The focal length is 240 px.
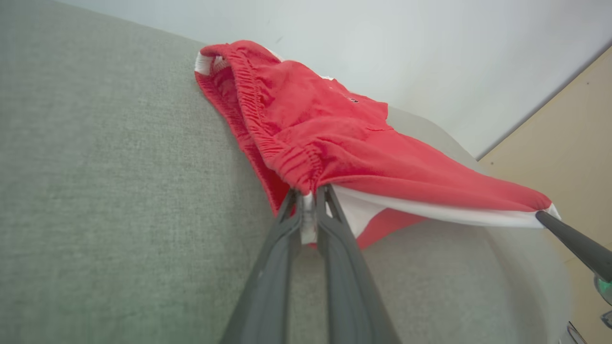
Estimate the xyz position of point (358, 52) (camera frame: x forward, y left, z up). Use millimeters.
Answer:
(559, -128, 275)

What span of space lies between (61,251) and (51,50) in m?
0.16

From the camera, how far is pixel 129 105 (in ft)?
0.51

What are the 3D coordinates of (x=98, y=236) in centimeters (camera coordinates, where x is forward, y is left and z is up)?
(9.9, 9.2, -3.1)

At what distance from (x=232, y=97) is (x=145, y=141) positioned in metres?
0.08

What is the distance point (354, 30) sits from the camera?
51.6 cm

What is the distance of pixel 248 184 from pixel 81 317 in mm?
98

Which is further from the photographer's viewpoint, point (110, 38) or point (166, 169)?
point (110, 38)

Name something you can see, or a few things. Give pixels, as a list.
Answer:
- elastic waistband (282, 157)
- beige floor (573, 144)

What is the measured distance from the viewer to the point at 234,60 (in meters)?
0.18

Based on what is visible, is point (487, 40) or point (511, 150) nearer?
point (487, 40)

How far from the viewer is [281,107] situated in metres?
0.19

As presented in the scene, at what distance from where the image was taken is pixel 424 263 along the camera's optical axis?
0.621 ft

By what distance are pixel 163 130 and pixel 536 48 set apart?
3.779 ft

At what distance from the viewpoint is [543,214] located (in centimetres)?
23.4

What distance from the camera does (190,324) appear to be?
0.10m

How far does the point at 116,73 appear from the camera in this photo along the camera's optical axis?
17.1 cm

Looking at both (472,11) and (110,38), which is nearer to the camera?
(110,38)
